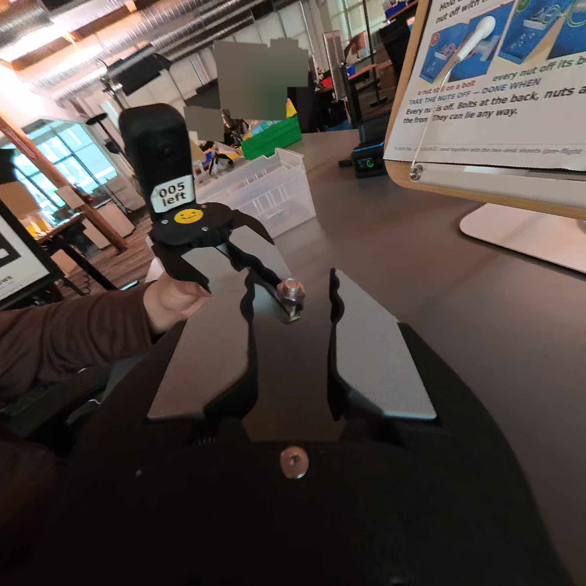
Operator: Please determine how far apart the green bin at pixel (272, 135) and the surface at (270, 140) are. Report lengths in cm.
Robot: 2.1
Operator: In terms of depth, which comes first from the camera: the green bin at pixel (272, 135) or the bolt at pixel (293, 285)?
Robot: bolt
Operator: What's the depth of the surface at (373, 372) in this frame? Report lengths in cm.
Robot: 7.4
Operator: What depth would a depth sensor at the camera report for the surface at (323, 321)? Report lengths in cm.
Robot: 25.0
